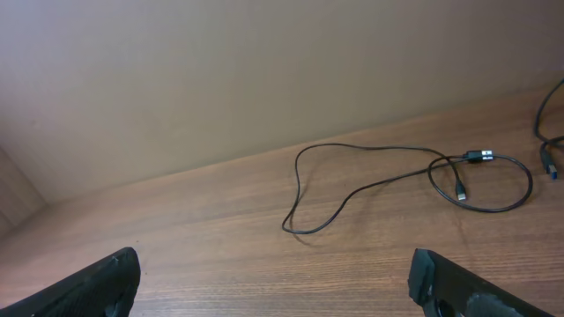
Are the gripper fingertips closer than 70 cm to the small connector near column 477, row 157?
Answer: yes
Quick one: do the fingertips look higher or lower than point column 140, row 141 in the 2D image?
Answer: lower
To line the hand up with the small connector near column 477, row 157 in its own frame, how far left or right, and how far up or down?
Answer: right 26.9 cm, down 8.9 cm
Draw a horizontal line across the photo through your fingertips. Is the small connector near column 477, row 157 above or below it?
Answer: above
